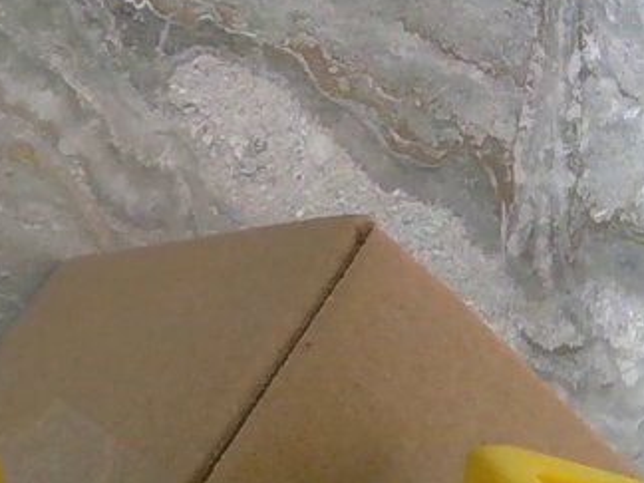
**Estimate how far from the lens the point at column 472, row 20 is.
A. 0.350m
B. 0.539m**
A

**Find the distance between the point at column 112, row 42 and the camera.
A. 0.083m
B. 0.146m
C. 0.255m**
C

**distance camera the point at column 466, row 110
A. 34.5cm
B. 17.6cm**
A

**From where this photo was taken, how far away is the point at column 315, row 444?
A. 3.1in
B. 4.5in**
B

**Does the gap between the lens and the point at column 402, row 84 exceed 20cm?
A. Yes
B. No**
A

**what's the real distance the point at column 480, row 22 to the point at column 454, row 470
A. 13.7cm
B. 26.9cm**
B

